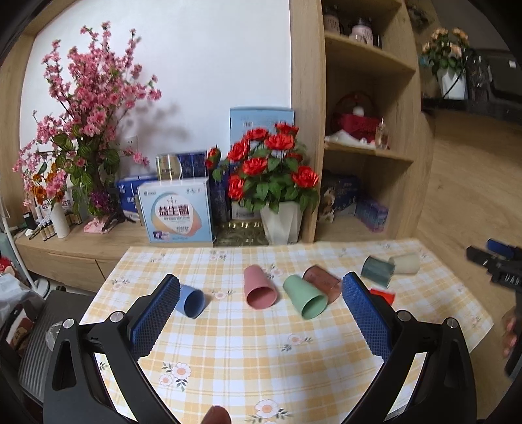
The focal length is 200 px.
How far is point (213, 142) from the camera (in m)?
0.874
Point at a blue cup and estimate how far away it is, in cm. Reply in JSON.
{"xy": [191, 304], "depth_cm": 42.1}
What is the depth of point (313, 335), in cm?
36.5
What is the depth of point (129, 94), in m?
0.617
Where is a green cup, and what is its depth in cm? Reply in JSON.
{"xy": [307, 298], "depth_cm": 38.8}
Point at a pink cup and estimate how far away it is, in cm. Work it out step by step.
Position in the image: (256, 283)
Endpoints: (244, 290), (273, 283)
Apparent size = √((273 - 244)² + (290 - 283)²) = 30 px
Real size ≈ 6.7 cm
Depth = focal length · real size / apparent size = 200 · 6.7 / 30 = 44.7 cm
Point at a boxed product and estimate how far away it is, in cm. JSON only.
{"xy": [176, 208], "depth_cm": 69.0}
